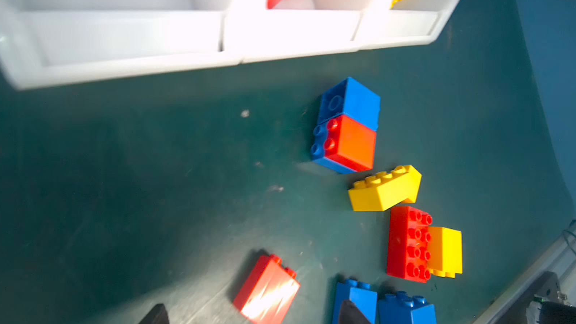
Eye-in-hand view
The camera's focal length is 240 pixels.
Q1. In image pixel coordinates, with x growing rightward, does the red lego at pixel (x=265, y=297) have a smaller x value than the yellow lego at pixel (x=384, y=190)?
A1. yes

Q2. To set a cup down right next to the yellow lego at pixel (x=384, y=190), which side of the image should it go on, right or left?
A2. right

